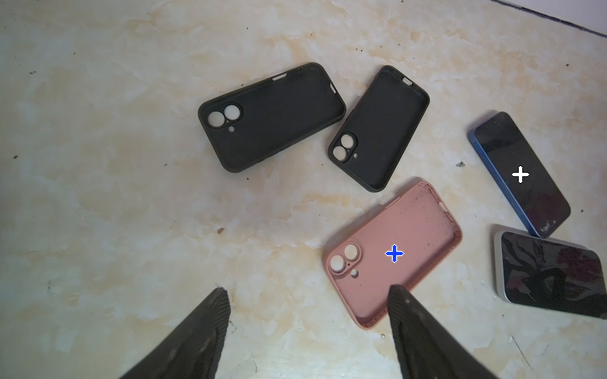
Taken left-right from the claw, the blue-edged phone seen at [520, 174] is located 269 millimetres right.
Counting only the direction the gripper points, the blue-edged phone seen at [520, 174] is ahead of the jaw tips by 174 millimetres.
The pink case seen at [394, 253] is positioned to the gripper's right.
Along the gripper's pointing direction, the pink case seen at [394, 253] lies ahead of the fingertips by 103 millimetres.
